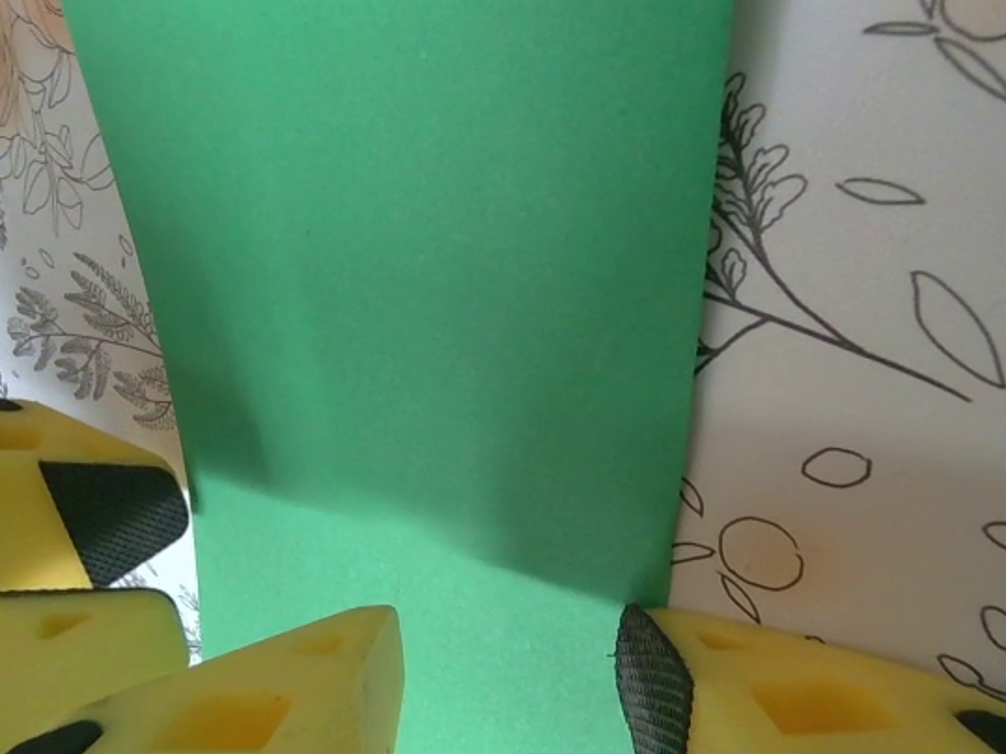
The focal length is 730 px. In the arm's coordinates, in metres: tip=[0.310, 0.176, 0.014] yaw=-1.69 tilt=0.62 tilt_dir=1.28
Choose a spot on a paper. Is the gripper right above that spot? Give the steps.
Paper: at (894, 497)
Going straight down, the gripper lands at: (550, 611)
Offset right in the image ≈ 0.038 m
Offset up in the image ≈ 0.030 m
Image right, in the arm's axes = (cos(yaw), sin(yaw)) = (cos(-1.69), sin(-1.69)) = (-0.119, -0.993)
Image up, in the arm's axes = (-sin(yaw), cos(yaw)) = (0.993, -0.119)
Move = offset right · image right + offset up · image up = 0.038 · (-0.119, -0.993) + 0.030 · (0.993, -0.119) = (0.025, -0.041) m
Goal = tip + move = (0.310, 0.176) + (0.025, -0.041) = (0.335, 0.135) m
Length of the move = √(0.025² + (-0.041)²) = 0.048 m
Lined up (within 0.02 m)? 0.048 ≥ 0.02, so no
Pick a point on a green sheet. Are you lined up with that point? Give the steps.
Green sheet: at (409, 142)
Going straight down, the gripper lands at: (550, 611)
Offset right in the image ≈ -0.018 m
Offset up in the image ≈ 0.060 m
Image right, in the arm's axes = (cos(yaw), sin(yaw)) = (cos(-1.69), sin(-1.69)) = (-0.119, -0.993)
Image up, in the arm's axes = (-sin(yaw), cos(yaw)) = (0.993, -0.119)
Move = offset right · image right + offset up · image up = -0.018 · (-0.119, -0.993) + 0.060 · (0.993, -0.119) = (0.062, 0.011) m
Goal = tip + move = (0.310, 0.176) + (0.062, 0.011) = (0.372, 0.187) m
Length of the move = √(0.062² + 0.011²) = 0.063 m
Lined up (within 0.02 m)? 0.063 ≥ 0.02, so no
